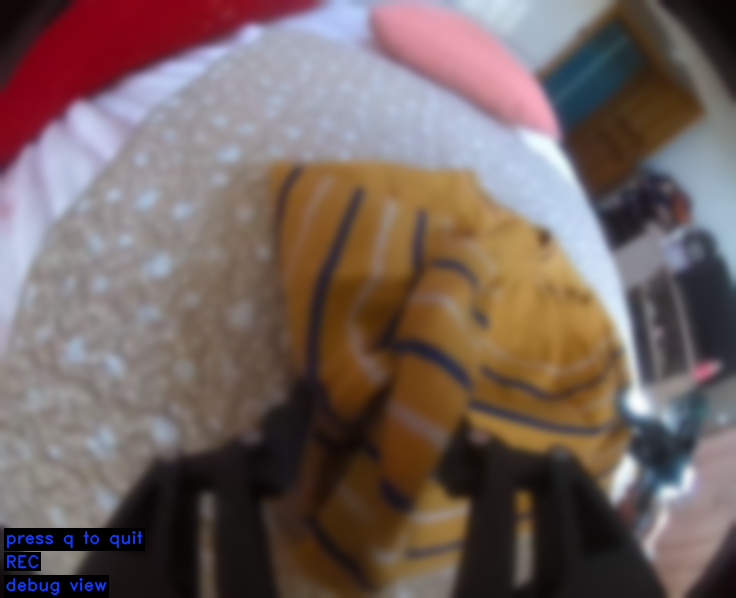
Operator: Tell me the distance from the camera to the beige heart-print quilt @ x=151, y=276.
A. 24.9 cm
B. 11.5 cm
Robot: B. 11.5 cm
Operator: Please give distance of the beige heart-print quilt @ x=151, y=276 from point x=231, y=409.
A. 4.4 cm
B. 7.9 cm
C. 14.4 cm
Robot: B. 7.9 cm
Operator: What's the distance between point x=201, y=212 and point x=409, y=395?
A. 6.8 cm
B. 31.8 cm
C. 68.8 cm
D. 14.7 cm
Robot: D. 14.7 cm
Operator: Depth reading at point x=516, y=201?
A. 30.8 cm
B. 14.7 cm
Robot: A. 30.8 cm
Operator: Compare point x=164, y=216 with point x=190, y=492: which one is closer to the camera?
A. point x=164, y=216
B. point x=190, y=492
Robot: B. point x=190, y=492
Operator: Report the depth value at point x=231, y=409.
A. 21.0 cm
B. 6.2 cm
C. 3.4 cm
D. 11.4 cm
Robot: D. 11.4 cm
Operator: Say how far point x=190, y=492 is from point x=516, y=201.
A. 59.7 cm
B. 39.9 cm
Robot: B. 39.9 cm
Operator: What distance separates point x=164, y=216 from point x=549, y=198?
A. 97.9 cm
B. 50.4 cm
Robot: B. 50.4 cm
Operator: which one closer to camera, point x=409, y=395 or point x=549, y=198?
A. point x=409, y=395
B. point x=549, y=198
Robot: A. point x=409, y=395
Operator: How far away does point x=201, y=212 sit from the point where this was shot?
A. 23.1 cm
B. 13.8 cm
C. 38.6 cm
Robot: B. 13.8 cm
